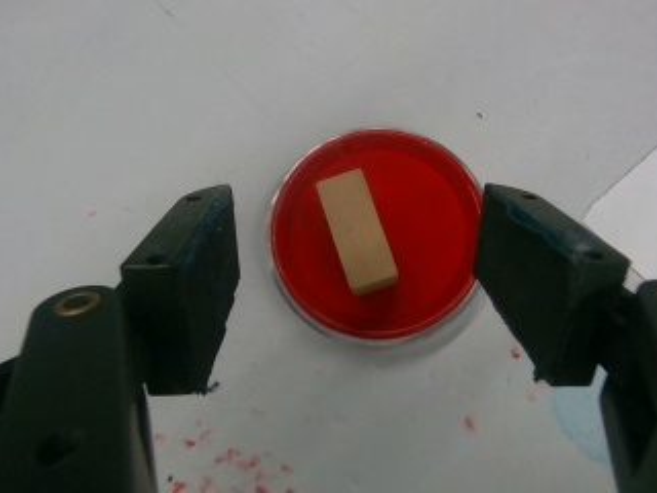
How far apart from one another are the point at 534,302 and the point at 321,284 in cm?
8.1

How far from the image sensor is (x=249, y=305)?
171mm

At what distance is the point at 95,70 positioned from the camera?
20.2 cm

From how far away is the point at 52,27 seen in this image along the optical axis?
210 mm

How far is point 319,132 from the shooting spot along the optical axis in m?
0.183

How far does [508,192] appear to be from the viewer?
0.337 ft

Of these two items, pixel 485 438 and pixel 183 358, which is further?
pixel 485 438

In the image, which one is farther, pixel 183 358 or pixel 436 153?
pixel 436 153

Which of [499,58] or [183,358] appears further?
[499,58]

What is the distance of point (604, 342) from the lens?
77 mm

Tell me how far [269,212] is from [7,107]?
141 mm

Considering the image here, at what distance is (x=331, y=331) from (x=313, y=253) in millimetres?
28

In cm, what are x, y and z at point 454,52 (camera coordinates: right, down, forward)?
(5.2, -8.1, 18.4)

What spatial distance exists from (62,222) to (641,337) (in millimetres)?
201

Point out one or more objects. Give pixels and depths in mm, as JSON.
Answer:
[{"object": "round red ink dish", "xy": [423, 206], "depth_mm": 158}, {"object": "small tan wooden block", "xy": [358, 233], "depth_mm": 134}]

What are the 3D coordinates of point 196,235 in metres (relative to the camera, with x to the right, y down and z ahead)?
(-0.025, -0.002, 0.085)

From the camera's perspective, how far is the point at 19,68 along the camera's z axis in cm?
20.7

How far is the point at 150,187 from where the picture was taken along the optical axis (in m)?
0.186
